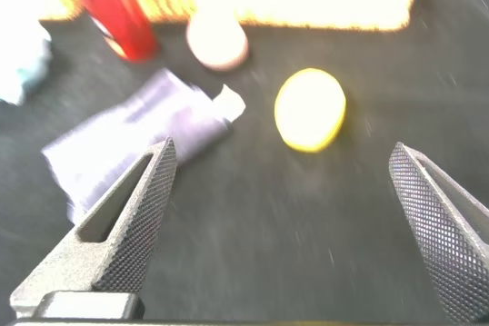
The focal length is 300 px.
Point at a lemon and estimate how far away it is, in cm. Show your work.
Pixel: (310, 111)
Edges: (276, 96), (341, 123)
Size in pixels = √((341 - 276)² + (123 - 96)²) = 70 px
Actual size ≈ 6.8 cm
Distance = focal length · actual size / size in pixels = 300 · 6.8 / 70 = 29.1 cm
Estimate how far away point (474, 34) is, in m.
0.356
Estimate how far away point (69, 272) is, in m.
0.072
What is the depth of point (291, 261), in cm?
27.0
